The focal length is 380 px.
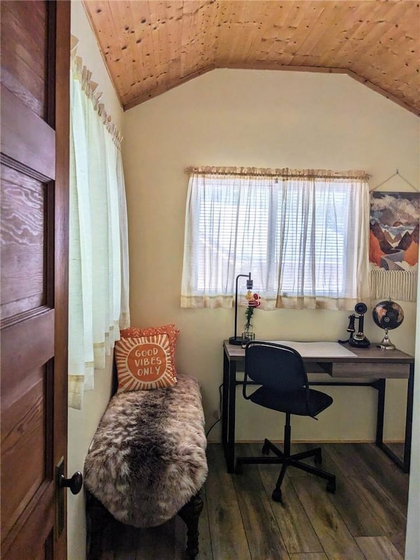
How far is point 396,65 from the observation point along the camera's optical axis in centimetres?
265

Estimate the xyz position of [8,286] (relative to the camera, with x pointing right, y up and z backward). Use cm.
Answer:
(-36, -1, -68)

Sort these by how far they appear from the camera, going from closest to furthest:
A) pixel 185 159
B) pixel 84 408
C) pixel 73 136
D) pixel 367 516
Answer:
pixel 73 136 < pixel 84 408 < pixel 367 516 < pixel 185 159

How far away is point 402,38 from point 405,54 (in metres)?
0.16

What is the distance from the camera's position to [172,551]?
201cm

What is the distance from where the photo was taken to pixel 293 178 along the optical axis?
3.04 metres

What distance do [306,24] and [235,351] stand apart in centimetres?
218

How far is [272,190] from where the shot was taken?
9.91 feet

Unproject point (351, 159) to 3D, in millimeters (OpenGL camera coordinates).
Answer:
(1137, 971, -3088)

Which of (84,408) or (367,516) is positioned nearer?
(84,408)

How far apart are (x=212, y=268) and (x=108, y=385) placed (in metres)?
1.15

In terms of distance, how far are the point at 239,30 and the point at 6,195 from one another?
2.39 m

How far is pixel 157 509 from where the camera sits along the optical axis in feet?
5.96

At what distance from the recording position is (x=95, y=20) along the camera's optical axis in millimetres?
1804

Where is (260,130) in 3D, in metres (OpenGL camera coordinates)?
(0.40, 1.18, -3.04)

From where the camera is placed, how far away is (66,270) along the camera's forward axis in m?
0.98

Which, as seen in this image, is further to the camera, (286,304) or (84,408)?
(286,304)

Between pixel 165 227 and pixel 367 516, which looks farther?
pixel 165 227

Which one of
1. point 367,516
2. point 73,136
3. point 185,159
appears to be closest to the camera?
point 73,136

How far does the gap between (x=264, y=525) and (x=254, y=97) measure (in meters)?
2.96

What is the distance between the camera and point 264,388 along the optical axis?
2.68 meters

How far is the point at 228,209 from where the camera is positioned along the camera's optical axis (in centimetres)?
301

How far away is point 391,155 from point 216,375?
228 cm
